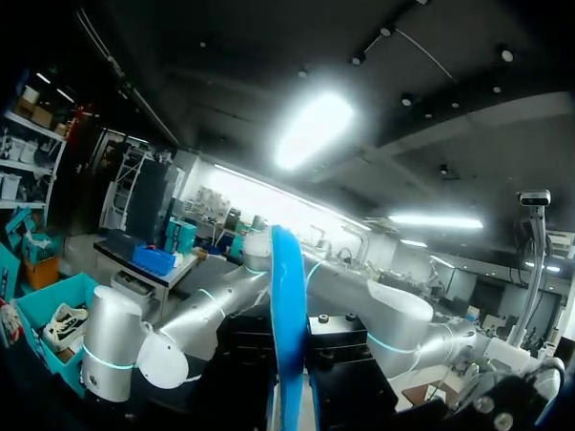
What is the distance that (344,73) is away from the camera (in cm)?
156.6

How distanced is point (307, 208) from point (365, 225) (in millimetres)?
1727

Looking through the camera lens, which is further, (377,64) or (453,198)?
(453,198)

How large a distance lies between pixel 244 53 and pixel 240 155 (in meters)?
3.447

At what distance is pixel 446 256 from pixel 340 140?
4.744 m

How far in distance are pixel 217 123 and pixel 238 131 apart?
0.511 metres

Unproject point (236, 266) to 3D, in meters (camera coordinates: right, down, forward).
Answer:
(-0.552, 0.552, 2.098)

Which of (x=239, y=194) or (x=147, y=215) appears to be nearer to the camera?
(x=147, y=215)

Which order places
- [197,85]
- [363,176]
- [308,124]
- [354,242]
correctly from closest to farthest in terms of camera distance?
[308,124]
[197,85]
[363,176]
[354,242]

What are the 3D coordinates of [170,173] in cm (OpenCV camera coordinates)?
(-99.1, -36.4, 147.0)

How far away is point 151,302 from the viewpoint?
1.285m

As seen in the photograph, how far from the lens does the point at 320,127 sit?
1.990 metres

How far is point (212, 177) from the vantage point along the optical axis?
5250 millimetres

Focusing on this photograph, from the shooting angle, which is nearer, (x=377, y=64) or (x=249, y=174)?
(x=377, y=64)

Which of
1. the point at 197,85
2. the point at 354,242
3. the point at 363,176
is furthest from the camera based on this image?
the point at 354,242

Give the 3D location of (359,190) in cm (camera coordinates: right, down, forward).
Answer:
(164.5, -59.1, 442.5)

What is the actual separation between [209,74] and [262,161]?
120.24 inches

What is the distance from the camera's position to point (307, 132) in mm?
2200

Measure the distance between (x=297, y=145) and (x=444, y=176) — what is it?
2256mm

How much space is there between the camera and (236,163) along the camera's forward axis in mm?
4976

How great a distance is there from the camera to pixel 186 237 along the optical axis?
5.582ft

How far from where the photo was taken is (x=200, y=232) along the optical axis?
497.2 centimetres

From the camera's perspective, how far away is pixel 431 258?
4.500 meters
